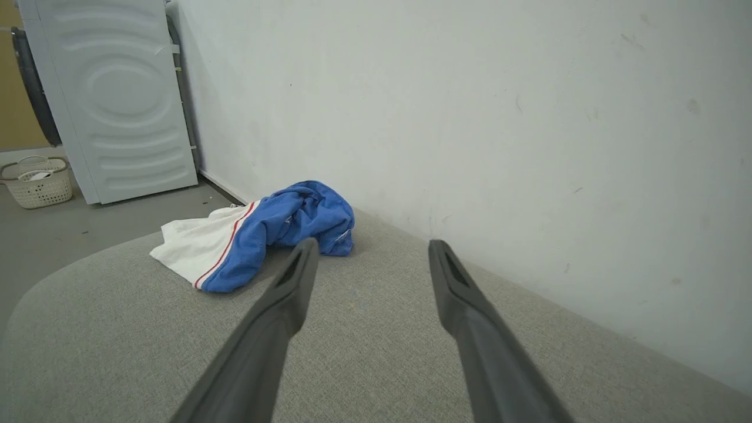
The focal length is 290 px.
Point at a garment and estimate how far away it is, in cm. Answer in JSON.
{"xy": [212, 250], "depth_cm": 38.3}
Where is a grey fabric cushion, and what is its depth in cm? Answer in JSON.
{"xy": [116, 335], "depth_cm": 28.2}
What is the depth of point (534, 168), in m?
0.450
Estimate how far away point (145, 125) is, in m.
1.329
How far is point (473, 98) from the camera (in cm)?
48.8
